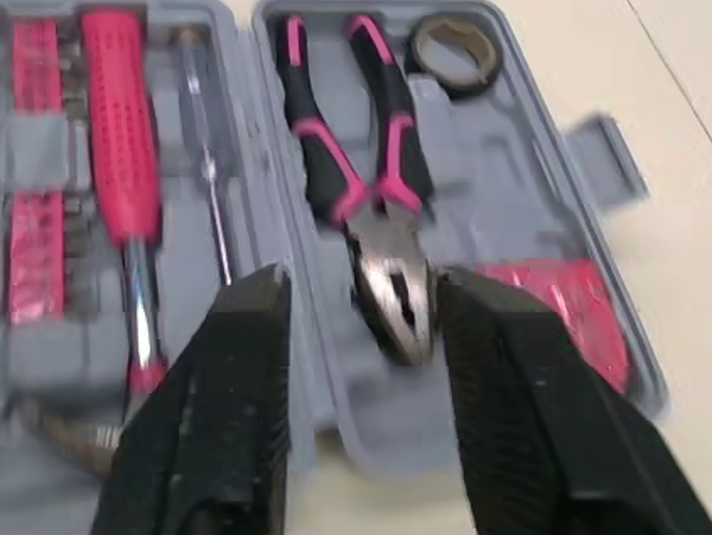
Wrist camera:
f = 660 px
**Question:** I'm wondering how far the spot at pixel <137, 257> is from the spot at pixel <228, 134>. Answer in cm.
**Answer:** Around 6.1 centimeters.

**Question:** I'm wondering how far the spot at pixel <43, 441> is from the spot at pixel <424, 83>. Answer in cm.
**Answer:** Around 20.6 centimeters.

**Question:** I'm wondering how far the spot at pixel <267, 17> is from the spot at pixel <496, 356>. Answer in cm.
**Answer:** Around 24.5 centimeters.

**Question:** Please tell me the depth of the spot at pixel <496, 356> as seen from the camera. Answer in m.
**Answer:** Around 0.075 meters.

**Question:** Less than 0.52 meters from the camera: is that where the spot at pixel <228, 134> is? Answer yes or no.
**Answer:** Yes.

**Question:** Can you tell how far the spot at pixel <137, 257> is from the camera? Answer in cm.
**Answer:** Around 22.1 centimeters.

